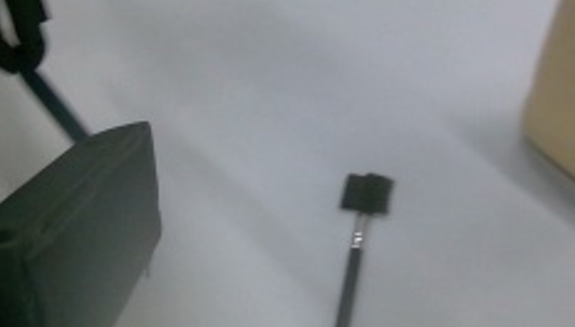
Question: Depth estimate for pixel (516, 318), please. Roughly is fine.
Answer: 0.23 m

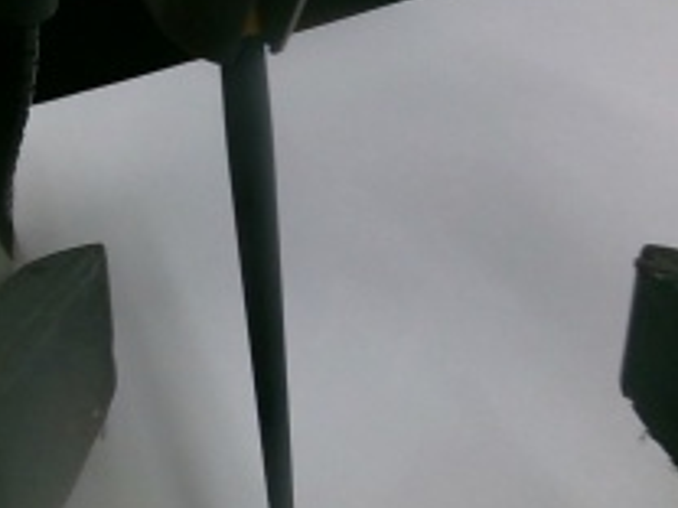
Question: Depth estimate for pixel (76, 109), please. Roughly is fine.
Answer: 0.49 m

